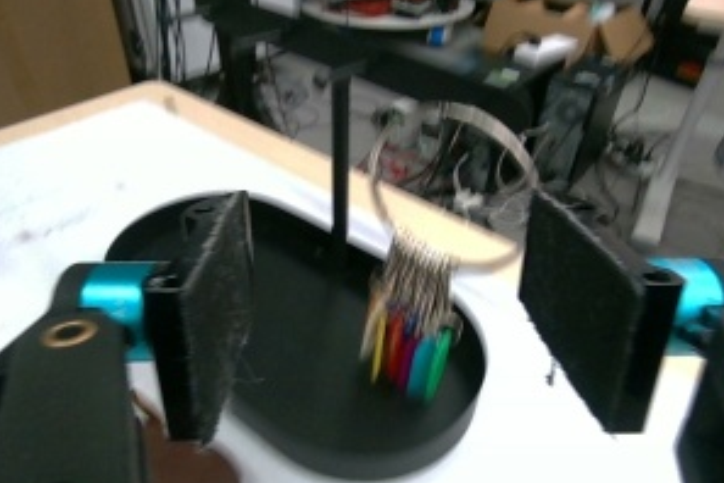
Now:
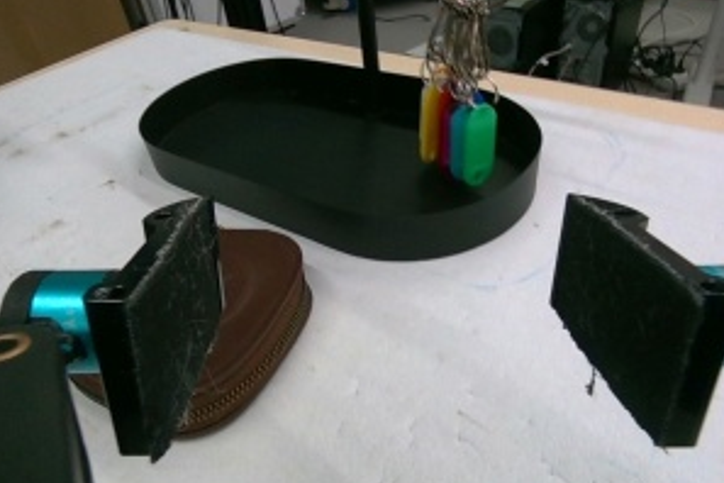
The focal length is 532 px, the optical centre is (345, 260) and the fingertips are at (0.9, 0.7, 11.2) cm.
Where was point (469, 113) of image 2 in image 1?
[418, 348]
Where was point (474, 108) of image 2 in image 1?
[422, 347]
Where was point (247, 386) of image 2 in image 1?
out of view
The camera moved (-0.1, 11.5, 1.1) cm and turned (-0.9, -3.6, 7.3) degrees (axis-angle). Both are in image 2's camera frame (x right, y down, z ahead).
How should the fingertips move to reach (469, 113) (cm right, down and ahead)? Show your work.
Match in image 1: (418, 348)
Lens distortion: small
With the camera's turn undone = (418, 348) rotated by (0.9, 3.6, -7.3) degrees = (462, 328)
Parallax in y = 328 - 113 = 215 px
Pixels from centre = 328 - 260 = 68 px
Depth = (focal length * move down - pixels from centre * move ahead) / parallax = (532 * 11.5 - 68 * 1.1) / 215 = (6118 - 74.8) / 215 = 6043.2 / 215 = 28.1 cm
Right of the camera = (x - centre x) * depth / focal length = (469 - 345) * 28.1 / 532 = 6.5 cm
Down from the camera = (y - centre y) * depth / focal length = (113 - 260) * 28.1 / 532 = -7.8 cm
From the fingertips = (right, down, depth) - fingertips = (6.5, -7.8, 28.1) - (0.9, 0.7, 11.2) = (5.6, -8.5, 16.9) cm
Is that point where the fingertips would close? no
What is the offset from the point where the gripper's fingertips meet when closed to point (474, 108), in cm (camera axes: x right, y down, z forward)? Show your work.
Match in image 1: (422, 347)
Lens distortion: small
With the camera's turn undone = (422, 347) rotated by (0.9, 3.6, -7.3) degrees = (466, 327)
Parallax in y = 327 - 108 = 219 px
Pixels from centre = 327 - 260 = 67 px
Depth = (focal length * move down - pixels from centre * move ahead) / parallax = (532 * 11.5 - 67 * 1.1) / 219 = (6118 - 73.7) / 219 = 6044.3 / 219 = 27.6 cm
Right of the camera = (x - centre x) * depth / focal length = (474 - 345) * 27.6 / 532 = 6.7 cm
Down from the camera = (y - centre y) * depth / focal length = (108 - 260) * 27.6 / 532 = -7.9 cm
From the fingertips = (right, down, depth) - fingertips = (6.7, -7.9, 27.6) - (0.9, 0.7, 11.2) = (5.8, -8.6, 16.4) cm
Is that point where the fingertips would close? no
